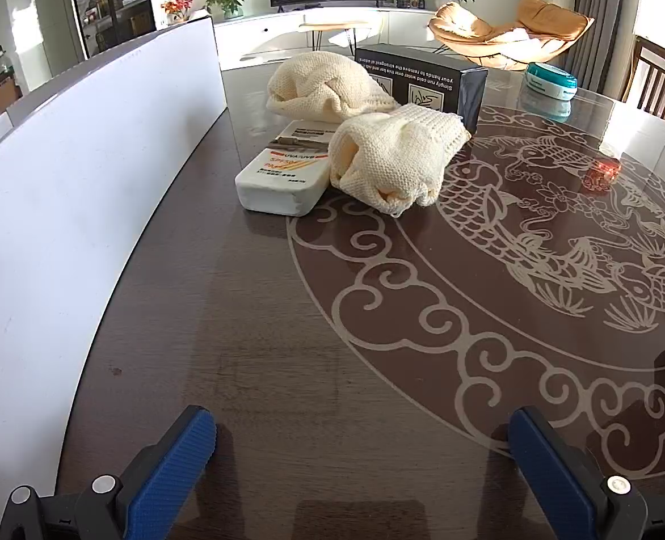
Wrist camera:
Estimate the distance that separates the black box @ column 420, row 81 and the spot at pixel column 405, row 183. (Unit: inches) Best guess: 5 in.
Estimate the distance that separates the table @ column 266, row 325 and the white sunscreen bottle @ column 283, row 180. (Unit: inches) Best guess: 3 in.
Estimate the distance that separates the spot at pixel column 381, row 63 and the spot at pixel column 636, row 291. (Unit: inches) Best guess: 9 in.
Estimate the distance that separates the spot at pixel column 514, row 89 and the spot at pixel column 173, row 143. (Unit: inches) Best guess: 15 in.
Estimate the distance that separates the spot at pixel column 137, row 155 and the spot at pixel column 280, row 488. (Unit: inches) Best guess: 8 in.
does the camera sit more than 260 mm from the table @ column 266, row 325 no
